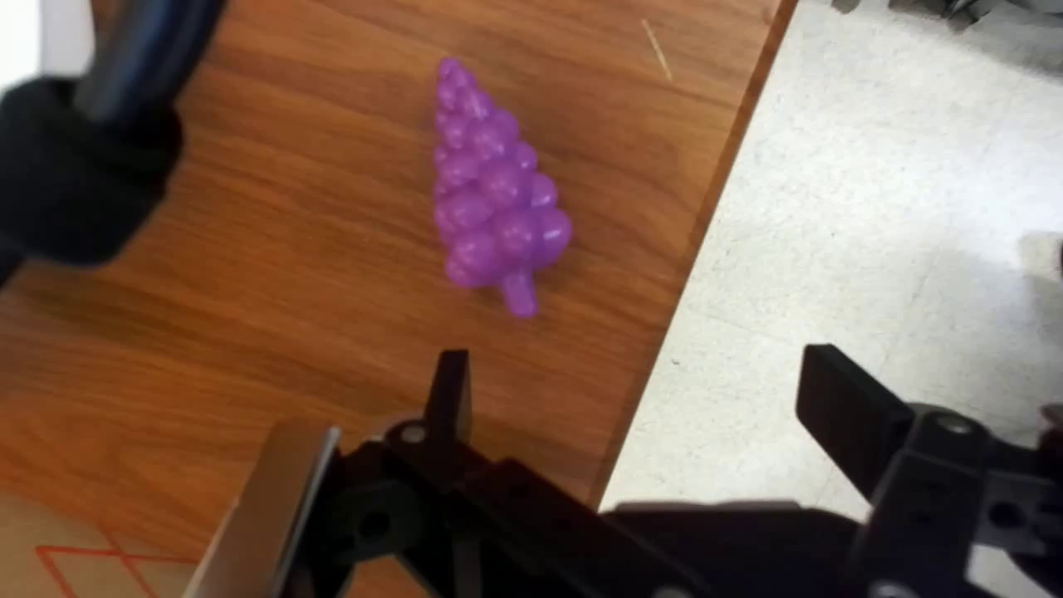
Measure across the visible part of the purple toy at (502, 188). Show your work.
Real size: about 3.8 cm
Edges: (434, 188), (555, 188)
Apparent size = 555 - 434 = 121 px
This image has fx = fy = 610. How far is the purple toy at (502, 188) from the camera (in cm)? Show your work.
Depth = focal length * real size / apparent size = 610 * 3.8 / 121 = 19.2 cm
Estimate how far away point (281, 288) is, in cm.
23.5
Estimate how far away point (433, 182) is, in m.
0.22
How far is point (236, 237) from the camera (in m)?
0.23
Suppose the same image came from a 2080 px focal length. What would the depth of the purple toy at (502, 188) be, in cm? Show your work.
Depth = focal length * real size / apparent size = 2080 * 3.8 / 121 = 65.3 cm
